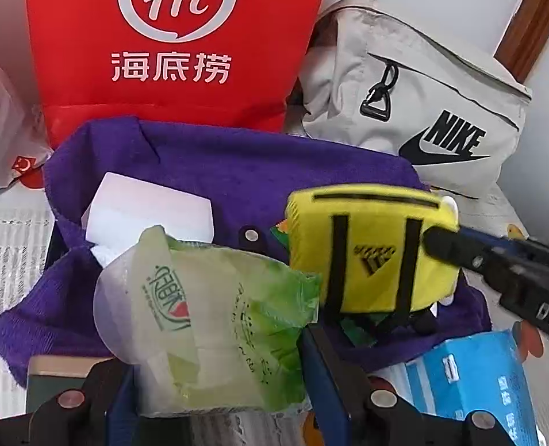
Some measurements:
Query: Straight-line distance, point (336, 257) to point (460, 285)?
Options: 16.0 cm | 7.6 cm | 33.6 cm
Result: 16.0 cm
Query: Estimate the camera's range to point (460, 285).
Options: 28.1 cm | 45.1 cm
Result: 28.1 cm
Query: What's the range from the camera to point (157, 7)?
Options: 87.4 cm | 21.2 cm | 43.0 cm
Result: 21.2 cm
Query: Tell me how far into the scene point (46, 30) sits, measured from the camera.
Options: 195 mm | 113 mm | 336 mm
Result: 195 mm
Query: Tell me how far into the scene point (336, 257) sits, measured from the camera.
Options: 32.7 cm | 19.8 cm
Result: 19.8 cm
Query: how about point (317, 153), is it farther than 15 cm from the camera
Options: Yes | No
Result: Yes
